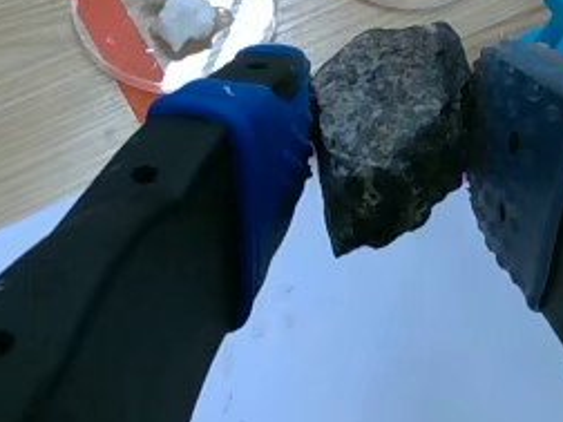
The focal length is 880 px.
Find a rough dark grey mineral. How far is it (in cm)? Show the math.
Location: (394, 94)
Edges: (385, 29), (405, 231)
Size in pixels = √((405 - 385)² + (231 - 29)²) = 203 px
Physical size ≈ 3.5 cm
Depth = focal length · physical size / size in pixels = 880 · 3.5 / 203 = 15.2 cm
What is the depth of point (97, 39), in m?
0.383
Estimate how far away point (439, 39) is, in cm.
15.1
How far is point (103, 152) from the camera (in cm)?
35.7
